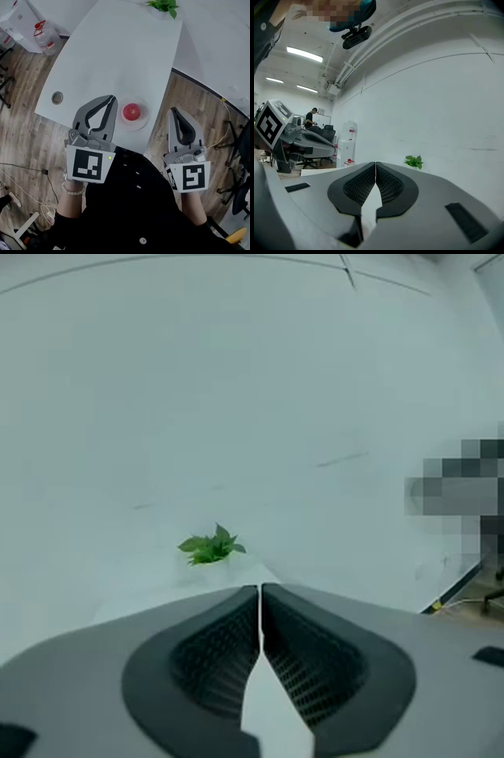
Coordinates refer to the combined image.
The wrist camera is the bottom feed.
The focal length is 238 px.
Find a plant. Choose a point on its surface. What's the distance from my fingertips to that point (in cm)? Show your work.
Where the fingertips would meet: pixel (268, 583), depth ≈ 11.0 cm
Plant: pixel (211, 546), depth ≈ 73.7 cm
Forward = object depth - fingertip depth = 73.7 - 11.0 = 62.7 cm
Right of the fingertips ≈ -13.6 cm
Down from the fingertips ≈ 17.9 cm
Distance = √(forward² + right² + down²) = √(62.7² + (-13.6)² + 17.9²) = 66.6 cm
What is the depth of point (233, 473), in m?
0.876
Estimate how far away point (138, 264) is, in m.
0.798
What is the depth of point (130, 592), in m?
0.756
